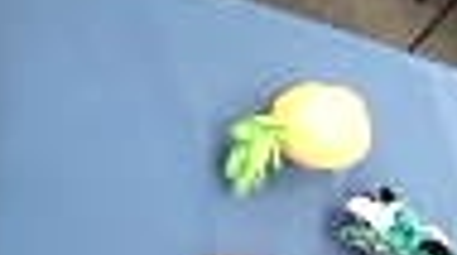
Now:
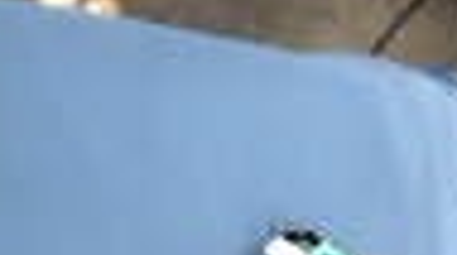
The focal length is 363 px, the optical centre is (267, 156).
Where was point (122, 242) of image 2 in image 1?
[221, 190]
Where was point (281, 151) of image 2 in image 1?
hidden
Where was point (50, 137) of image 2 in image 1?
[161, 86]
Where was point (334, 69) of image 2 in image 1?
[393, 55]
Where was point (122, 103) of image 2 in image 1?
[225, 63]
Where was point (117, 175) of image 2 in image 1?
[220, 127]
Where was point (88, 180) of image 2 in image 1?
[194, 128]
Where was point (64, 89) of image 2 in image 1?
[175, 45]
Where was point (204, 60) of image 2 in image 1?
[291, 35]
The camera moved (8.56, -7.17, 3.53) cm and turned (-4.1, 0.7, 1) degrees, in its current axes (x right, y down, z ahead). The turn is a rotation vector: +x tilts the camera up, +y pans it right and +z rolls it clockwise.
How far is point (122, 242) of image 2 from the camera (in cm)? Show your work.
In image 1: (221, 190)
Lens distortion: too large to triangulate
Depth by eye ≈ 31.9 cm
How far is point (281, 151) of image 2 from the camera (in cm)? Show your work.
In image 1: hidden, so can't triangulate
Depth by eye ≈ 40.5 cm
